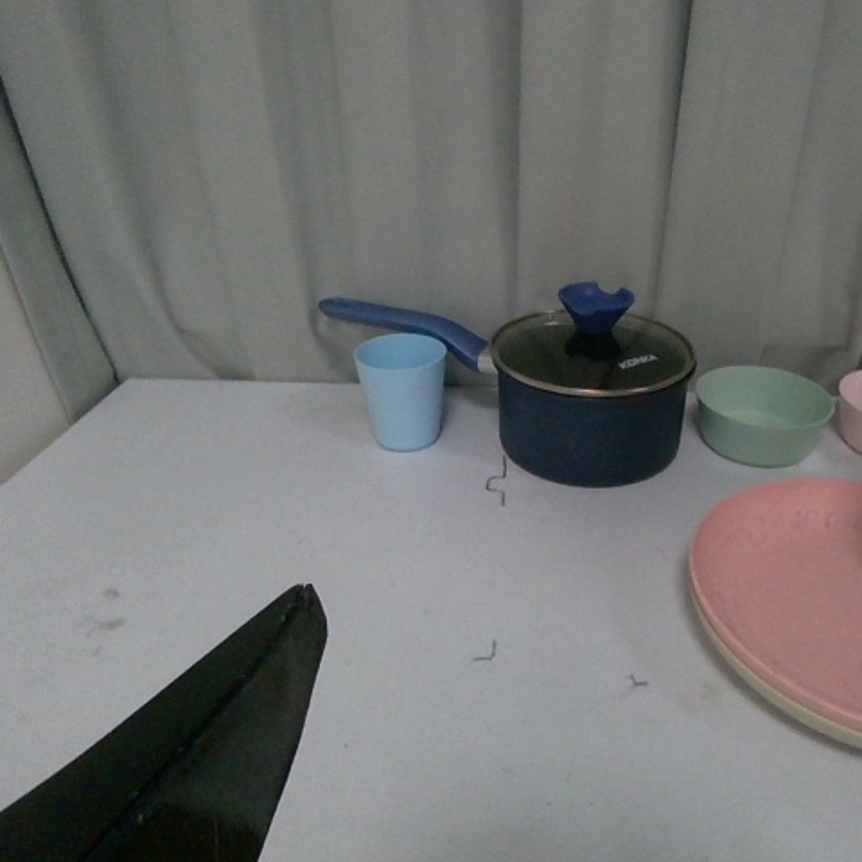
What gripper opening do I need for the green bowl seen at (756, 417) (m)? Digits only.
0.115
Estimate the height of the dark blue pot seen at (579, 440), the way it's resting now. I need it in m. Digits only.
0.078
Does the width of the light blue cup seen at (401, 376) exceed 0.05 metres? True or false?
true
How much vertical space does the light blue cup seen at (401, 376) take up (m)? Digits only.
0.082
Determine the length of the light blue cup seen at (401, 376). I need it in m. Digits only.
0.102
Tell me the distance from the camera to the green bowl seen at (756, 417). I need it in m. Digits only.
0.684
